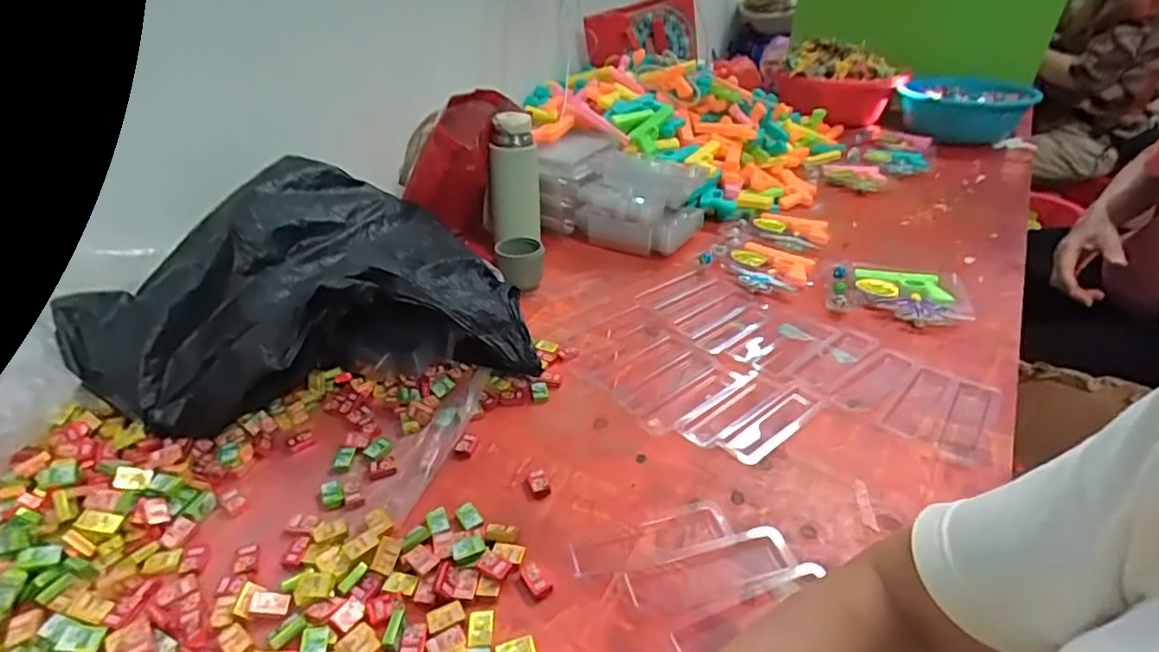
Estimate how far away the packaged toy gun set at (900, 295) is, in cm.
77.8
